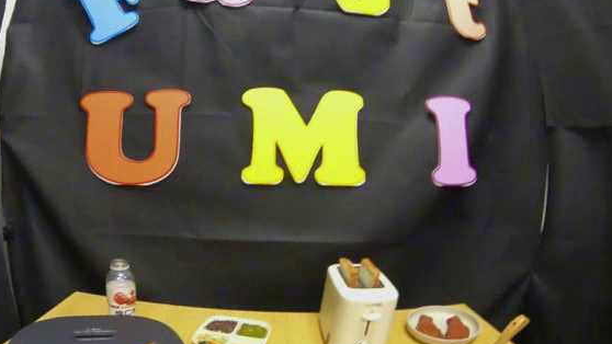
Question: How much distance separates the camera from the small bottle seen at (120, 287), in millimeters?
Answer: approximately 663 mm

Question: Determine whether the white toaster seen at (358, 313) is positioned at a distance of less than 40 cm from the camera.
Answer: no

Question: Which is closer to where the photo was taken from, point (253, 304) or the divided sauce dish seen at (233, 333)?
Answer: the divided sauce dish seen at (233, 333)

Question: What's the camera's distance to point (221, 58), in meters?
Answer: approximately 0.897 m

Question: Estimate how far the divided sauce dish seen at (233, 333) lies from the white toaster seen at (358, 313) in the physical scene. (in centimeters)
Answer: approximately 28.0 cm

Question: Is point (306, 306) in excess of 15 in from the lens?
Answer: yes

